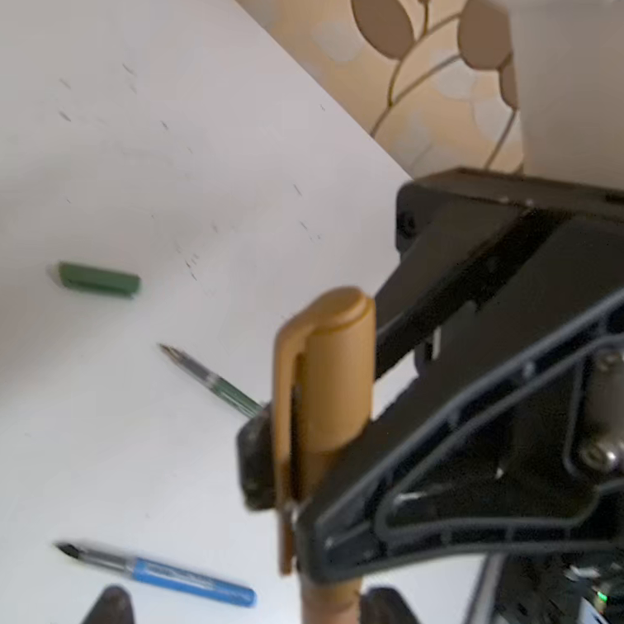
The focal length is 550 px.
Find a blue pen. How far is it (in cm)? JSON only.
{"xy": [148, 571], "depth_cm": 32.0}
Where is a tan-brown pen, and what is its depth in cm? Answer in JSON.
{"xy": [324, 352], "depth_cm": 8.8}
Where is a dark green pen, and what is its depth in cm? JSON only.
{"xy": [182, 358], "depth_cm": 40.0}
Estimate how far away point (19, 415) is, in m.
0.337
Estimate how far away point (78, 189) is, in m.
0.439
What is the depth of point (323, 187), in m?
0.579
